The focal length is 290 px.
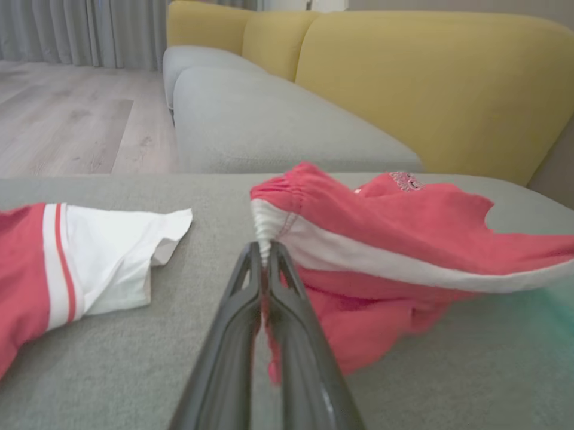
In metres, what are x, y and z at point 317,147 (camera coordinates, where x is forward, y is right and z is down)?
(0.644, 0.064, -0.146)

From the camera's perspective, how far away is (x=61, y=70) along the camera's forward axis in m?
2.505

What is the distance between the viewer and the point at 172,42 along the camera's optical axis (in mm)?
2364

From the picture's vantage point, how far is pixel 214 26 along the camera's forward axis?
234.7 cm

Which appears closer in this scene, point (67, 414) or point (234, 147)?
point (67, 414)

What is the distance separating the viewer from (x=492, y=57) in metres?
0.668

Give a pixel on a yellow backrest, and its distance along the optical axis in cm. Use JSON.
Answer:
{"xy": [436, 77], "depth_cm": 78.5}

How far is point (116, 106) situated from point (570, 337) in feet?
7.295

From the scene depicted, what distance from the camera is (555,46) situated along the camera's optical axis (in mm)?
639

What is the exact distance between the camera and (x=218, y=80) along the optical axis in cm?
104.9

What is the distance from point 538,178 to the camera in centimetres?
85.3

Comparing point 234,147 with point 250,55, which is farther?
point 250,55

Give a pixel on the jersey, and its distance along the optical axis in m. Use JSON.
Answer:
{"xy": [0, 269], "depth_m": 0.151}

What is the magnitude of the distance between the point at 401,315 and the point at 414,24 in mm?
1001

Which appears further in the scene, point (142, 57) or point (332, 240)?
point (142, 57)

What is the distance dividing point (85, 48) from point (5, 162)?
2.473m

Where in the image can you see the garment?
[406,238]

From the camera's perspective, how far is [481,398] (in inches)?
7.06

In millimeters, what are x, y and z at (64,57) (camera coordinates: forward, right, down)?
(2738, -2221, -1591)

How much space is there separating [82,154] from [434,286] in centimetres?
141.8
